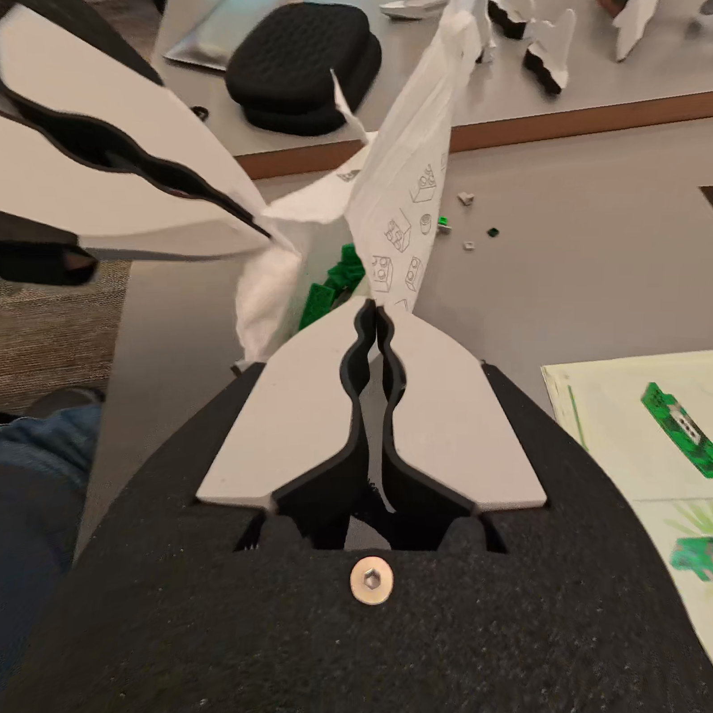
[INFO] more remote of the open instruction booklet located at (690, 483) and the bag located at (401, 190): The open instruction booklet
[INFO] foreground pick, the point at (475, 501) vs the point at (156, 378): The point at (475, 501)
[INFO] the point at (455, 640) distance from viewpoint: 46 millimetres
